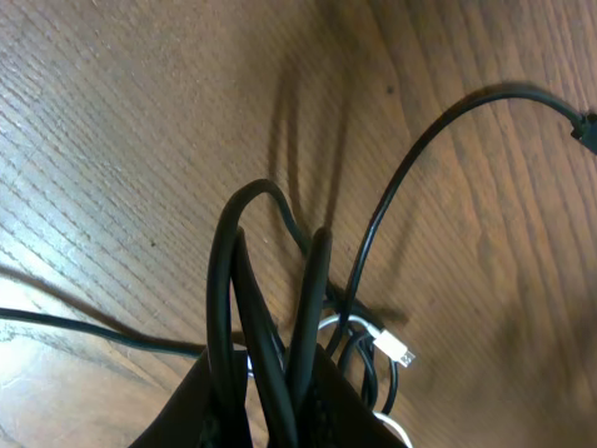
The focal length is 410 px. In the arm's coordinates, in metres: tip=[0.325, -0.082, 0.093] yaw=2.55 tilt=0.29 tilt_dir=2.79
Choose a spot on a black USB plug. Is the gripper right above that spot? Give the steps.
Black USB plug: pixel (596, 135)
Going straight down, the gripper lands at: (200, 217)
Error right in the image ≈ 0.224 m
Error up in the image ≈ 0.030 m
Image right, in the arm's axes = (cos(yaw), sin(yaw)) = (cos(2.55), sin(2.55)) = (-0.830, 0.558)
Image up, in the arm's axes = (-sin(yaw), cos(yaw)) = (-0.558, -0.830)
Move = error right × image right + error up × image up = 0.224 × (-0.830, 0.558) + 0.030 × (-0.558, -0.830) = (-0.203, 0.100) m
Goal = tip + move = (0.325, -0.082) + (-0.203, 0.100) = (0.122, 0.018) m
Length of the move = √((-0.203)² + 0.100²) = 0.226 m
Lined up (within 0.02 m)? 0.226 ≥ 0.02, so no
